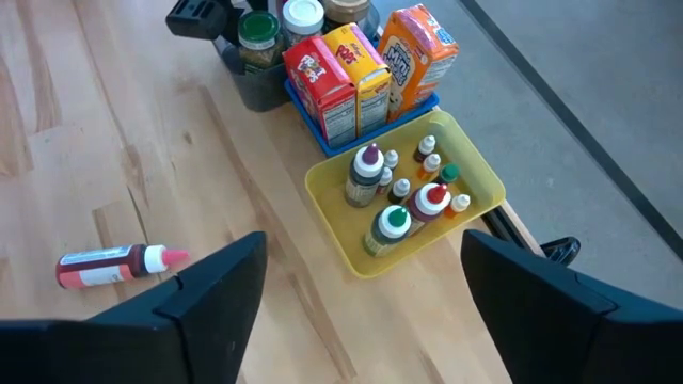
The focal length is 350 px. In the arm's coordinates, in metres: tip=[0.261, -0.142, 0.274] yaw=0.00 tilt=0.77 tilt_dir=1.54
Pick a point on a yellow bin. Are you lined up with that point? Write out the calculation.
Yellow bin: at (347, 220)
Spot straight below the gripper: (340, 316)
Offset right in the image ≈ 0.007 m
Offset up in the image ≈ 0.108 m
Image right, in the arm's axes = (cos(yaw), sin(yaw)) = (cos(0.00), sin(0.00)) = (1.000, 0.000)
Image up, in the arm's axes = (-sin(yaw), cos(yaw)) = (0.000, 1.000)
Move = offset right * image right + offset up * image up = 0.007 * (1.000, 0.000) + 0.108 * (0.000, 1.000) = (0.007, 0.108) m
Goal = tip + move = (0.261, -0.142) + (0.007, 0.108) = (0.268, -0.034) m
Length of the move = sqrt(0.007^2 + 0.108^2) = 0.108 m
Lined up (within 0.02 m)? 0.108 >= 0.02, so no
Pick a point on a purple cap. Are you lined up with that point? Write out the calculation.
Purple cap: at (370, 155)
Spot straight below the gripper: (340, 316)
Offset right in the image ≈ 0.023 m
Offset up in the image ≈ 0.134 m
Image right, in the arm's axes = (cos(yaw), sin(yaw)) = (cos(0.00), sin(0.00)) = (1.000, 0.000)
Image up, in the arm's axes = (-sin(yaw), cos(yaw)) = (0.000, 1.000)
Move = offset right * image right + offset up * image up = 0.023 * (1.000, 0.000) + 0.134 * (0.000, 1.000) = (0.023, 0.134) m
Goal = tip + move = (0.261, -0.142) + (0.023, 0.134) = (0.284, -0.008) m
Length of the move = sqrt(0.023^2 + 0.134^2) = 0.136 m
Lined up (within 0.02 m)? 0.136 >= 0.02, so no
